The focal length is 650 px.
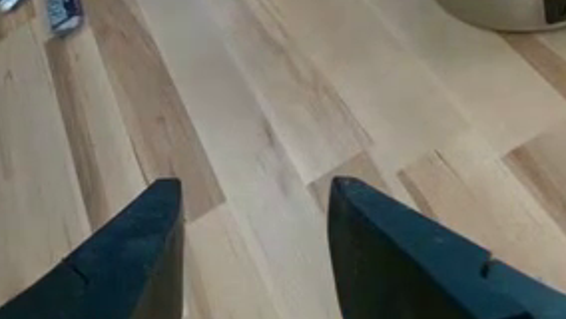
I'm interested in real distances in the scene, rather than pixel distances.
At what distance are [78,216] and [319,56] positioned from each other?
0.187 metres

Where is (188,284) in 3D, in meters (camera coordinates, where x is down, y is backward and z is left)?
(0.069, -0.365, 0.054)

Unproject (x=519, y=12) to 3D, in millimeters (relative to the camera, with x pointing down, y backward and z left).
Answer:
(-78, -350, -123)

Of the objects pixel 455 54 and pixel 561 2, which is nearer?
pixel 561 2

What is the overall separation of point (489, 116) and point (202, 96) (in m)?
0.178

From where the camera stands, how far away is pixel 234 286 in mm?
355

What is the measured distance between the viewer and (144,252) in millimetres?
77

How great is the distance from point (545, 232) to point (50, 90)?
1.162 feet

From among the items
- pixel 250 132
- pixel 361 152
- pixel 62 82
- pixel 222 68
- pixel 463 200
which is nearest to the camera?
pixel 463 200

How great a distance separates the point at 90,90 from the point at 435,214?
0.267 meters

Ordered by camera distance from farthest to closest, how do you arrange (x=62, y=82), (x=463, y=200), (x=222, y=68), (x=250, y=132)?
(x=62, y=82) > (x=222, y=68) > (x=250, y=132) > (x=463, y=200)

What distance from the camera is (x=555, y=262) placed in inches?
12.11

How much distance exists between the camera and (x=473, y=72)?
0.365m

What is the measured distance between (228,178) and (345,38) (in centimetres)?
11.4

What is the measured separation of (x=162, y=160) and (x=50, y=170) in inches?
3.63

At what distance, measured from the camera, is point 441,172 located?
34.5cm

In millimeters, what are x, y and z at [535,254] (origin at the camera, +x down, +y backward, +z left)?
(42, -311, -112)

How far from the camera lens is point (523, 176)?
0.330 meters

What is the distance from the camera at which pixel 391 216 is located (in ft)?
0.301

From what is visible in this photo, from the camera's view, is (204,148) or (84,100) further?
(84,100)

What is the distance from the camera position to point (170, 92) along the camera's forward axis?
43.8 cm

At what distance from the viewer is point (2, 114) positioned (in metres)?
0.490
